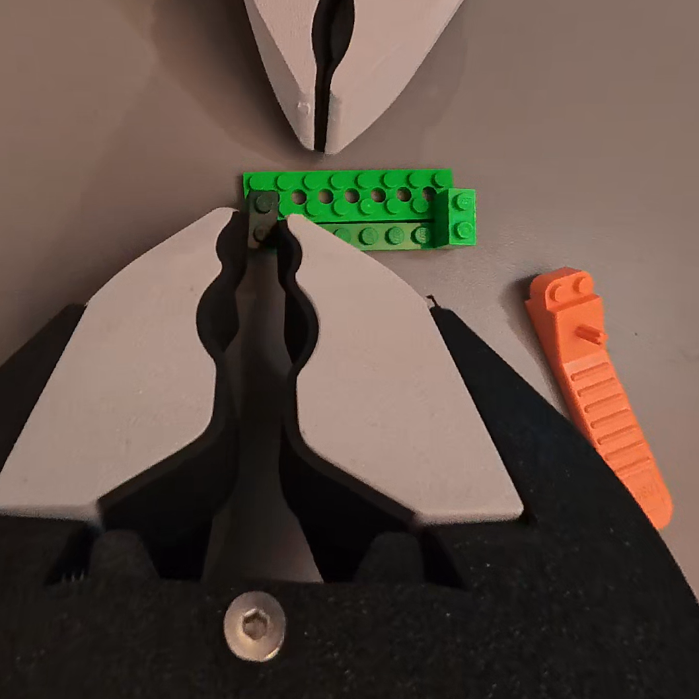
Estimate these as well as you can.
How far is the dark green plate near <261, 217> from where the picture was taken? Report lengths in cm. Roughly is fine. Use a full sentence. The dark green plate near <261, 217> sits 14 centimetres from the camera.
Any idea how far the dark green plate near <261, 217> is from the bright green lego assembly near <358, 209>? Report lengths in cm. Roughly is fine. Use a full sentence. From the dark green plate near <261, 217> to the bright green lego assembly near <358, 209> it is 3 centimetres.
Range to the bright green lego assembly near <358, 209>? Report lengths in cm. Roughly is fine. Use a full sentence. The bright green lego assembly near <358, 209> is at a depth of 15 centimetres.
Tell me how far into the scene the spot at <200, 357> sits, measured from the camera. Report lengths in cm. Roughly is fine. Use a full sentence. The camera is separated from the spot at <200, 357> by 8 centimetres.
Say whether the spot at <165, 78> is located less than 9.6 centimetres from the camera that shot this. No.
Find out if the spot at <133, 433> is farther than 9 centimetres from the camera No.
